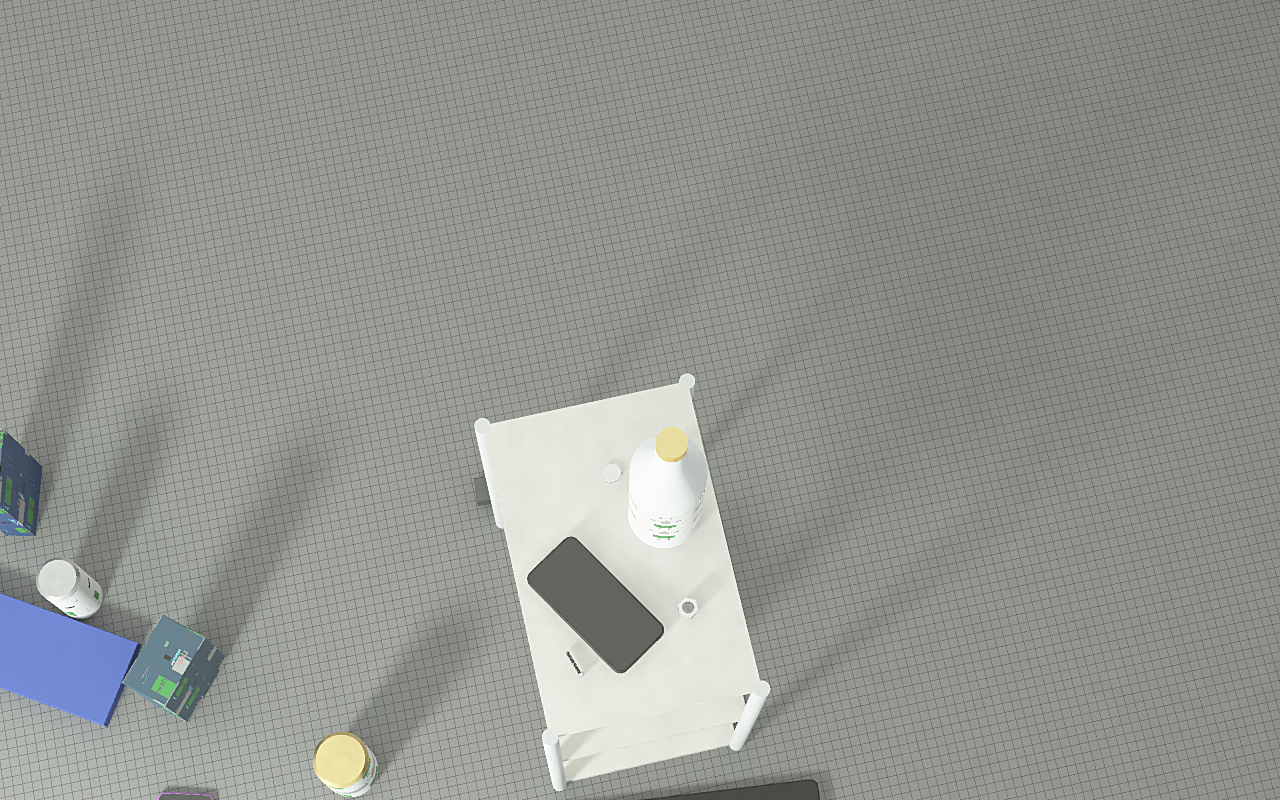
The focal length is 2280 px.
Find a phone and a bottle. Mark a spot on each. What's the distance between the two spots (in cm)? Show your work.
Phone: at (595, 604), depth ≈ 236.2 cm
Bottle: at (666, 488), depth ≈ 218.1 cm
Difference in the image plane ≈ 14.6 cm
Depth difference = 236.2 - 218.1 = 18.1 cm
Distance = √(difference in the image plane² + depth difference²) = √(14.6² + 18.1²) = 23.3 cm
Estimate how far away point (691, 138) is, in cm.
302.6
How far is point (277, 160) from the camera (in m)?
3.01
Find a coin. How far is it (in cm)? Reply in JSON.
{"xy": [611, 473], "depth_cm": 240.5}
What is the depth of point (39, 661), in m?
2.81
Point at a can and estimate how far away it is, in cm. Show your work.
Position in the image: (345, 764)
Edge pixels: (325, 784), (364, 745)
Apparent size = √((364 - 325)² + (784 - 745)²) = 55 px
Physical size ≈ 6.3 cm
Depth = focal length · physical size / apparent size = 2280 · 6.3 / 55 = 261.2 cm
